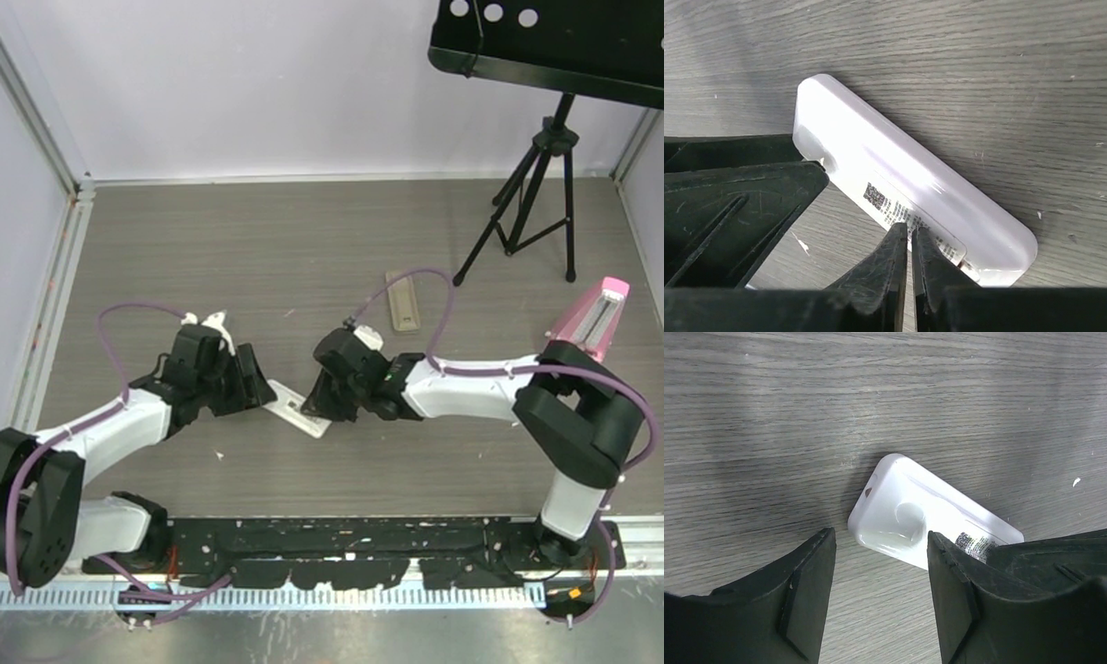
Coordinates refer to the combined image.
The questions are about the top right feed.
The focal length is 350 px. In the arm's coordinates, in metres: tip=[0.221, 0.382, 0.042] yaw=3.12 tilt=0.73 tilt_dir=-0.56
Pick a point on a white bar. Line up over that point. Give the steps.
White bar: pixel (910, 171)
Spot straight below the gripper: (913, 229)
Gap right in the image: about -0.006 m
Gap up in the image: about 0.024 m
Image right, in the arm's axes = (cos(yaw), sin(yaw)) = (cos(3.12), sin(3.12)) = (-1.000, 0.022)
Image up, in the arm's axes = (-sin(yaw), cos(yaw)) = (-0.022, -1.000)
Move = gap right * image right + gap up * image up = -0.006 * (-1.000, 0.022) + 0.024 * (-0.022, -1.000) = (0.005, -0.024) m
New position = tip + move = (0.221, 0.382) + (0.005, -0.024) = (0.226, 0.358) m
Length of the move = sqrt(0.005^2 + (-0.024)^2) = 0.025 m
Lined up before moving (within 0.02 m)? 0.025 >= 0.02, so no
